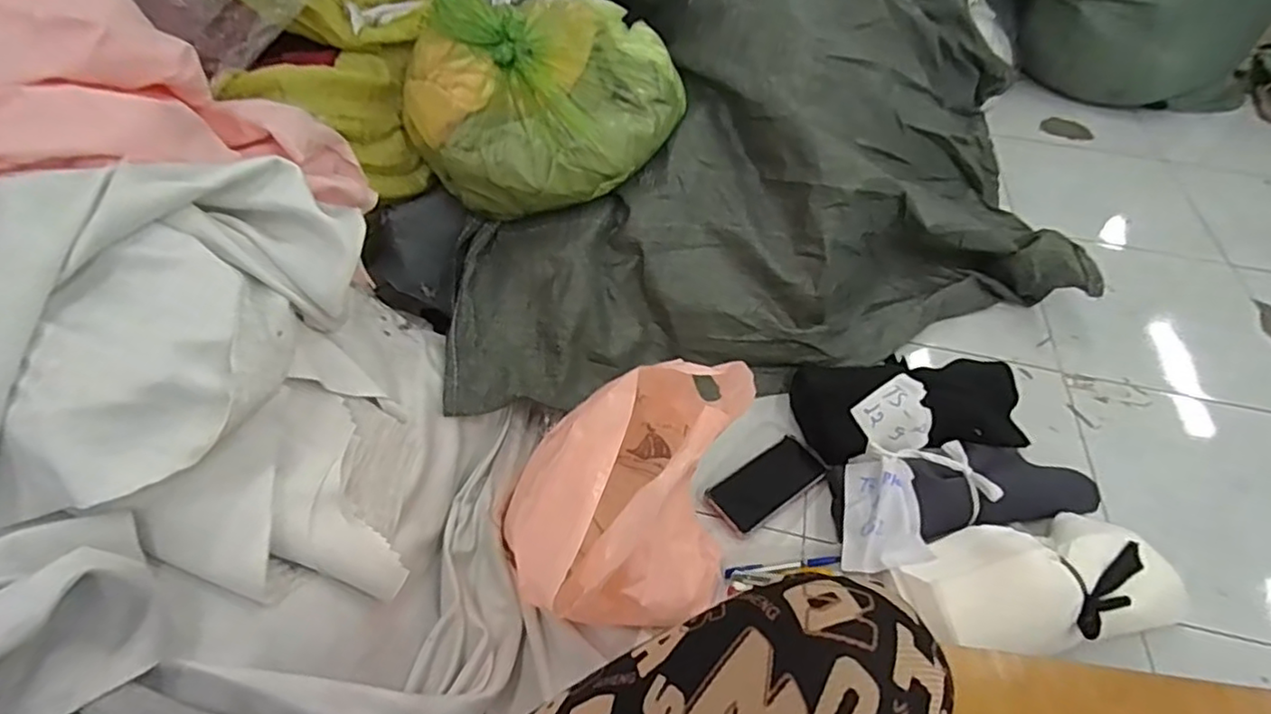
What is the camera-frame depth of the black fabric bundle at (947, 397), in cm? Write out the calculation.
Opposite edges: (793, 415), (1018, 394)
Real size across the view ≈ 32.3 cm
Size in the image = √((1018 − 793)² + (415 − 394)²) = 226 px
Focal length ≈ 640 px
Distance = focal length × real size / size in the image = 640 × 32.3 / 226 = 91.5 cm
